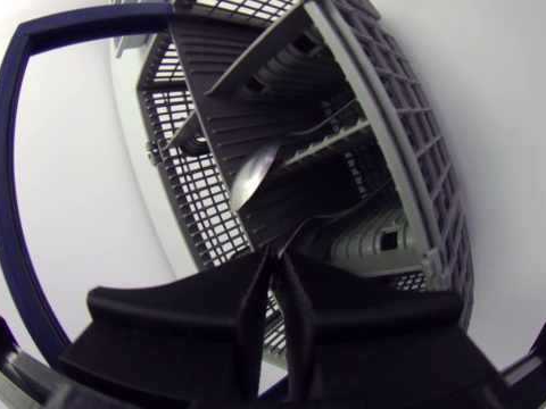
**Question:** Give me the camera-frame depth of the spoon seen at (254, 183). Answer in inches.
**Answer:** 4.2

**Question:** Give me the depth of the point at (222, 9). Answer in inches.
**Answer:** 4.9

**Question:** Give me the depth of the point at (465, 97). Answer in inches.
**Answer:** 4.7

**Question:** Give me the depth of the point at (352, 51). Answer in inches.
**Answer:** 2.7

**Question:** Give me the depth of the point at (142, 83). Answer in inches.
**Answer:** 6.3

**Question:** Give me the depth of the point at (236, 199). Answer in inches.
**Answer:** 4.4

